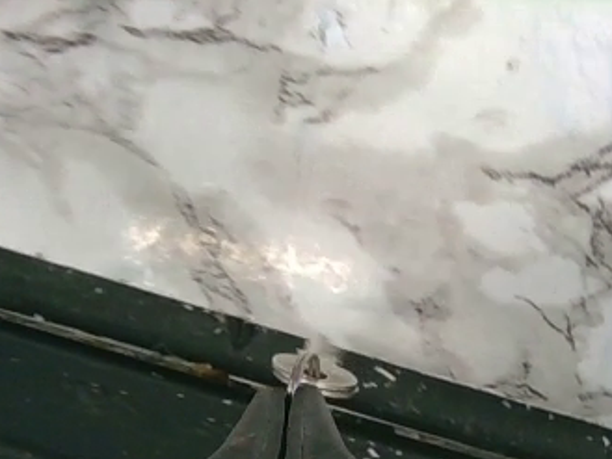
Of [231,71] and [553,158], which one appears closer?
[553,158]

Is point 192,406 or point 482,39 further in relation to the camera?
point 192,406

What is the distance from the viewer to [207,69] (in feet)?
0.71

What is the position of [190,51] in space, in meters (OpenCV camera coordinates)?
(-0.033, -0.051, 0.218)

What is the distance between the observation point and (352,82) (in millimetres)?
207

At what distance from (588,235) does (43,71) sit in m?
0.17

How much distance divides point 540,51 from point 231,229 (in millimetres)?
99

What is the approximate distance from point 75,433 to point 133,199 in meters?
0.09

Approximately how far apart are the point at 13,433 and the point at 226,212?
4.52 inches

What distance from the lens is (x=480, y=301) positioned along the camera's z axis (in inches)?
8.06

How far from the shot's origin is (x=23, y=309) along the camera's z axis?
25.1 centimetres

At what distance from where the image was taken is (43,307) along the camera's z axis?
0.814 feet

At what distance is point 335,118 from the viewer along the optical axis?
20.9 cm

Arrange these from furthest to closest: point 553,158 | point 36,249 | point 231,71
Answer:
point 36,249 → point 231,71 → point 553,158

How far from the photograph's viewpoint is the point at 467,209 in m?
0.20

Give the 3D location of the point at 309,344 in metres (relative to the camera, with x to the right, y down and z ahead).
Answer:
(0.001, 0.035, 0.221)

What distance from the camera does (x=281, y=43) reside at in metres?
0.21

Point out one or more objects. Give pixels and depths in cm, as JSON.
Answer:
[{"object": "dark metal rail", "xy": [4, 367], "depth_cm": 25.2}]
